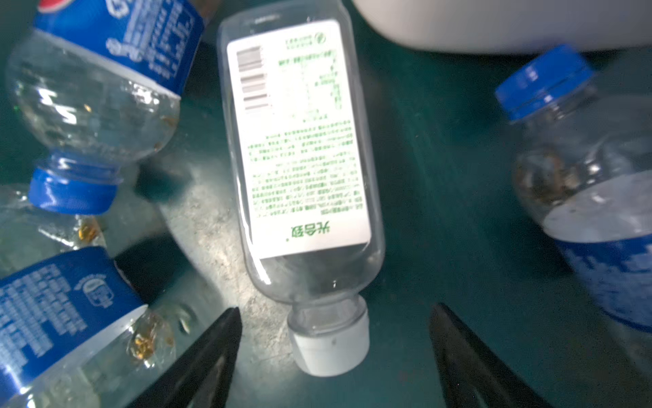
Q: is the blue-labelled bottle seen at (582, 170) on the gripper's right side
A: yep
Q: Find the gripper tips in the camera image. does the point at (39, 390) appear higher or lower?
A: lower
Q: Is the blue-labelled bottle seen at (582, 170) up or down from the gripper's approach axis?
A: up
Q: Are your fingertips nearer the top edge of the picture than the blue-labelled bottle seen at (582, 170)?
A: nope
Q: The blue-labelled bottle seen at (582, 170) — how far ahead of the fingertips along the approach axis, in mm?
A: around 19 mm
